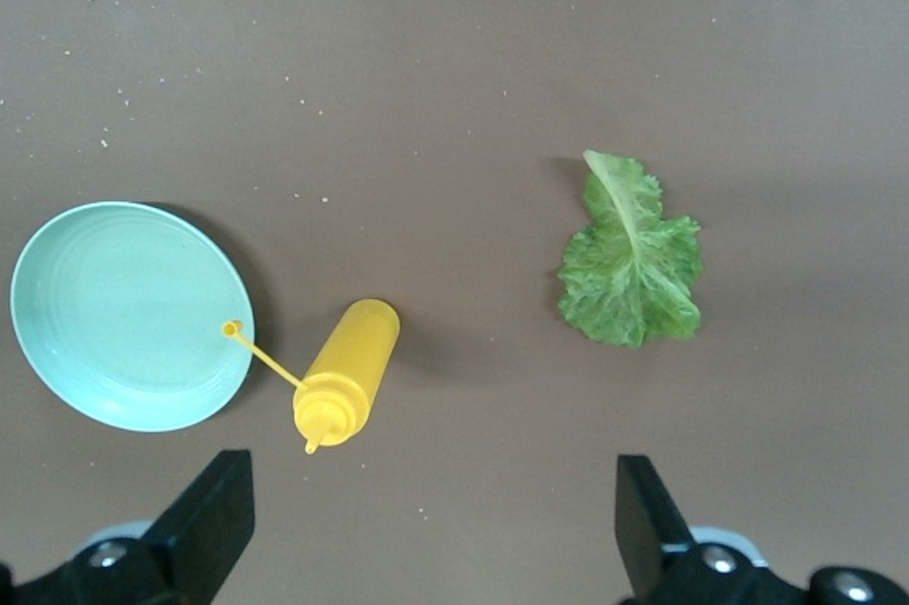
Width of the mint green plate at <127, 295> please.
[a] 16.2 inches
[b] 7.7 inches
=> [b] 7.7 inches
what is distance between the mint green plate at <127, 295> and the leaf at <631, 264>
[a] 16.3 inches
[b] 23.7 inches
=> [a] 16.3 inches
